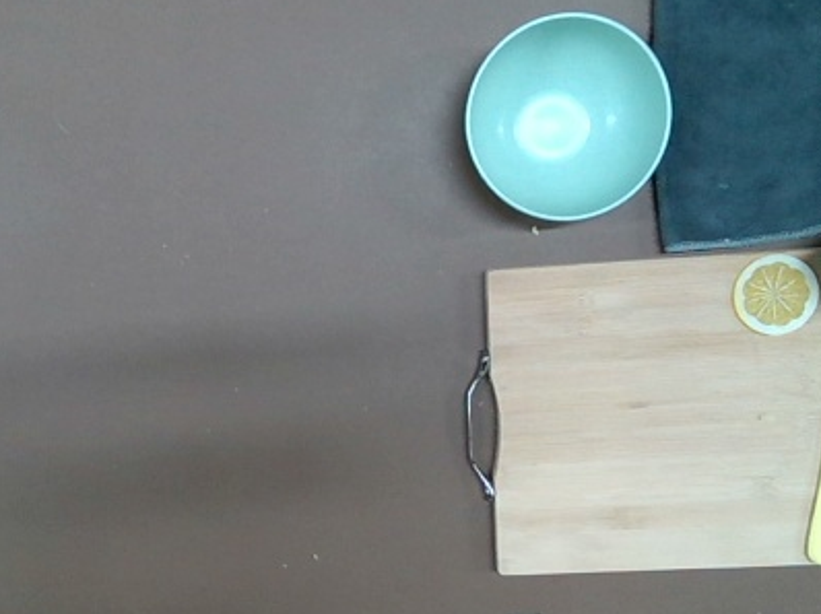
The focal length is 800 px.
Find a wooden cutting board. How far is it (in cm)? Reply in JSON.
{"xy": [663, 429], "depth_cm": 58.9}
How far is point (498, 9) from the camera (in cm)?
56.3
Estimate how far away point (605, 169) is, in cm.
55.1
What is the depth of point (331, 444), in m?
0.621
